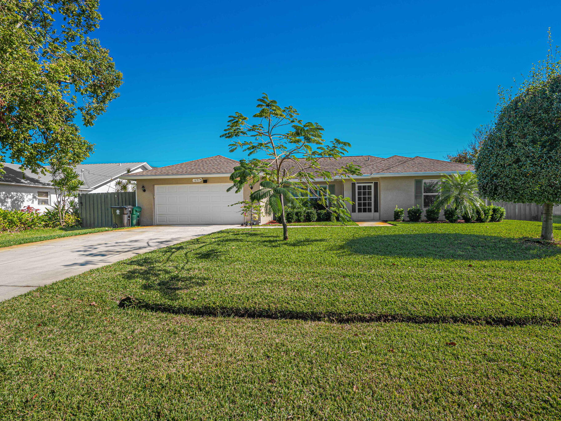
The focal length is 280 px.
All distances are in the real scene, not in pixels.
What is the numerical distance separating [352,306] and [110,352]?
2.58 metres

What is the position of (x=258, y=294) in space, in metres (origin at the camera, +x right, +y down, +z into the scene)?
(-0.30, 1.16, 3.86)

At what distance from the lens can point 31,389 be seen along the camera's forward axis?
7.16 ft

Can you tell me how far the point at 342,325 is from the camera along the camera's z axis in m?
3.15

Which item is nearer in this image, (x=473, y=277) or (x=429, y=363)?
(x=429, y=363)

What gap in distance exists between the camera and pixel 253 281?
173 inches

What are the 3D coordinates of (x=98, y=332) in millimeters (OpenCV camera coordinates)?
(-1928, 1295, 3059)

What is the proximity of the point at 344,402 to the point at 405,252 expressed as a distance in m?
4.68

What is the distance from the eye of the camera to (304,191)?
604 centimetres

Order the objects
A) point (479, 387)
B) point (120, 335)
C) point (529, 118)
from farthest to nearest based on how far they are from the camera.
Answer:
1. point (529, 118)
2. point (120, 335)
3. point (479, 387)

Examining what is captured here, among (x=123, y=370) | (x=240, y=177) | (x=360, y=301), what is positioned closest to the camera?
(x=123, y=370)

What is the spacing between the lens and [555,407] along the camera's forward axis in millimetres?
1793

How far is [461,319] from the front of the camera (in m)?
3.11

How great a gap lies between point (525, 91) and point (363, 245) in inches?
224

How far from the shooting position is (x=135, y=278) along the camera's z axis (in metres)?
4.72

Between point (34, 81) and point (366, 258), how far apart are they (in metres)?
13.1

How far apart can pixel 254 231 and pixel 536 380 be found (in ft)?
26.9

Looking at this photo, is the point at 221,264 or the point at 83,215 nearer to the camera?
the point at 221,264

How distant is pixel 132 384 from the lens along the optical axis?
220 centimetres

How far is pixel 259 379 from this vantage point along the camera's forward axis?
7.26ft

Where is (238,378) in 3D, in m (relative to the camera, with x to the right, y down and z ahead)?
(-0.33, 1.33, 2.24)

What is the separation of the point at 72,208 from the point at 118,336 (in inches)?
608

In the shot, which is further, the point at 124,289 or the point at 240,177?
the point at 240,177
